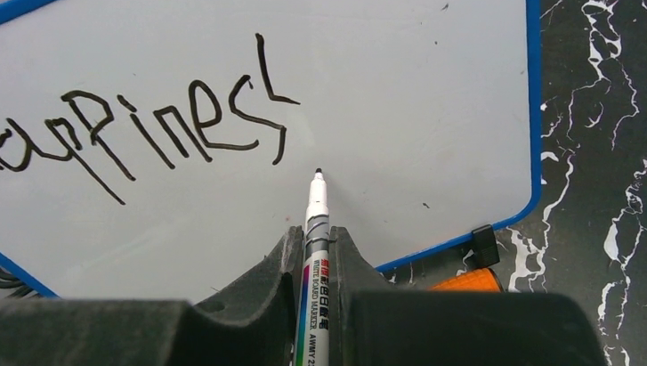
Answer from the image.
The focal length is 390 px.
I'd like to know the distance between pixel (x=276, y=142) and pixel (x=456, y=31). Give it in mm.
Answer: About 94 mm, straight-line.
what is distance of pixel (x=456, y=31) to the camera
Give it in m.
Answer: About 0.16 m from the camera.
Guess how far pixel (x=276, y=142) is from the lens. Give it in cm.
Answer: About 19 cm.
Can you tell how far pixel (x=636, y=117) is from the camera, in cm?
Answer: The depth is 29 cm.
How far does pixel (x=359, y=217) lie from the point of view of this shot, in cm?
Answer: The camera is 22 cm from pixel (x=359, y=217).
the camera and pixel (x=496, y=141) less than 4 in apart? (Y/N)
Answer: N
